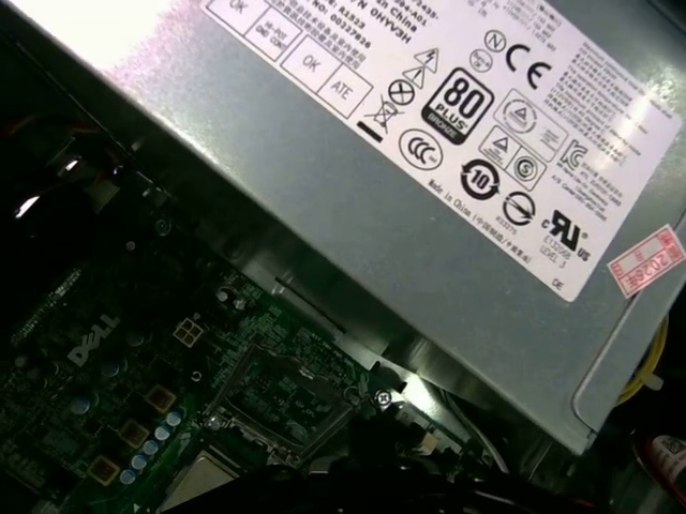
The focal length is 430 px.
far object the surface at (208, 275) vs the surface at (279, 169) ... the surface at (208, 275)
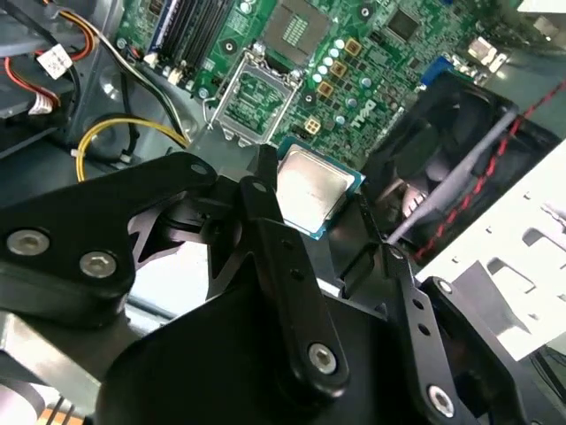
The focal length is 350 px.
far object the surface at (194, 73) vs the surface at (469, 209) ... the surface at (194, 73)
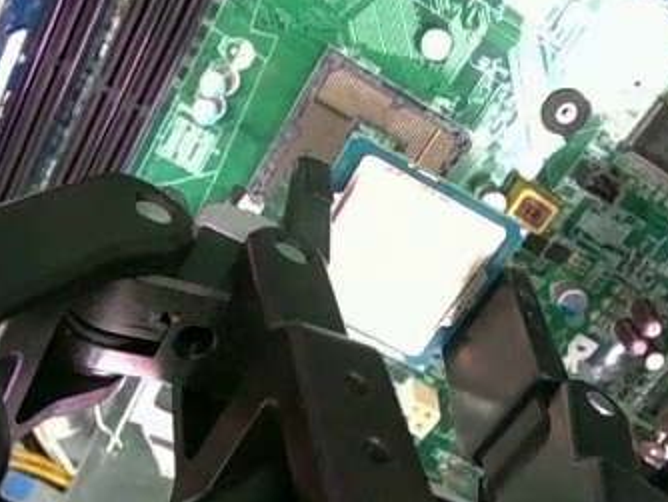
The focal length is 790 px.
far object the surface at (119, 9) vs the surface at (19, 205) ... the surface at (119, 9)
